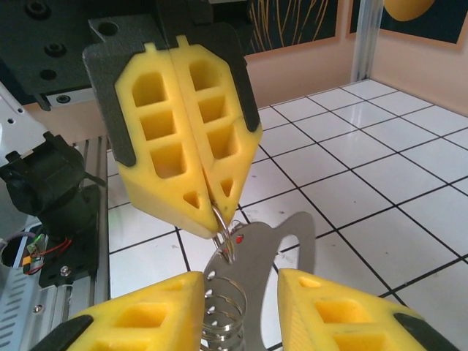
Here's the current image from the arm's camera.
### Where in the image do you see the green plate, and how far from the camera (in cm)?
I can't answer that: there isn't a green plate in the photo.

